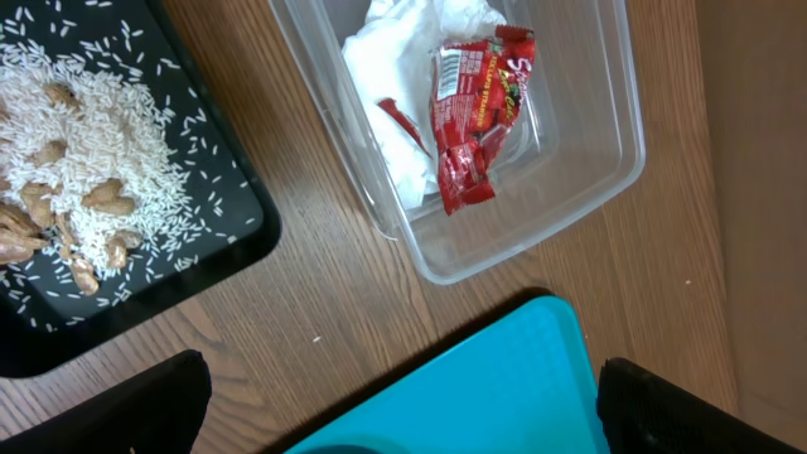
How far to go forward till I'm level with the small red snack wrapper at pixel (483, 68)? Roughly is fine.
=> Approx. 22 cm.
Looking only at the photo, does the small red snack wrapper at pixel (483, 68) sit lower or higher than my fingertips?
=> Higher.
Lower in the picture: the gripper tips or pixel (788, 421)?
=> Pixel (788, 421).
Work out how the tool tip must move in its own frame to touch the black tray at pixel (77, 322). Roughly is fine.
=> Left by 22 cm / down by 11 cm / forward by 15 cm.
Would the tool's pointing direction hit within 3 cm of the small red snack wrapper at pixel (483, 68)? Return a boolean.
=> false
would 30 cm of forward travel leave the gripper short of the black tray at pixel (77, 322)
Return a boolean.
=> false
